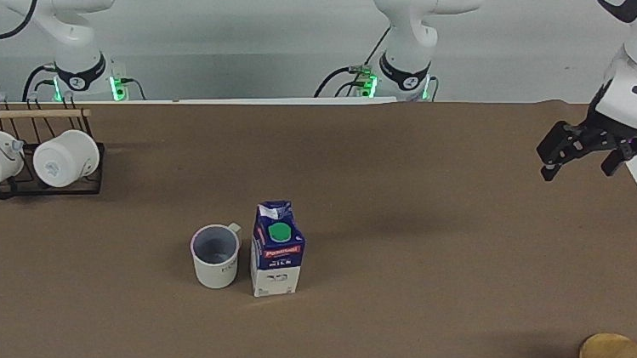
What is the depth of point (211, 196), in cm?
108.8
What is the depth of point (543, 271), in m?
0.995
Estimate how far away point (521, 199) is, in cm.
109.4
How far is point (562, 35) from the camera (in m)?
1.877
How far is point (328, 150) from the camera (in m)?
1.170
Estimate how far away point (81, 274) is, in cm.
97.3
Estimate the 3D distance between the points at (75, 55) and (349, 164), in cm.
68.2
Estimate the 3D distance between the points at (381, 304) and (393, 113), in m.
0.498
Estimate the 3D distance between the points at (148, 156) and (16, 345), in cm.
46.7
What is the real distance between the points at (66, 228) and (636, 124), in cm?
92.1
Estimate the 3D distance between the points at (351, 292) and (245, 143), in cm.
41.6
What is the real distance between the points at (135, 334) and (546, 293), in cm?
75.5
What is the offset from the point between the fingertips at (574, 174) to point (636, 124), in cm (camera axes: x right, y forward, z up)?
-4.9, -18.7, 4.5
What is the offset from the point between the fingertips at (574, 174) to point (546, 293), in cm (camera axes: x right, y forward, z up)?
7.8, 20.7, -20.9
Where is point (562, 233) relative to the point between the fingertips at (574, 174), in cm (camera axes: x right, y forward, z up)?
15.5, 28.5, -10.2
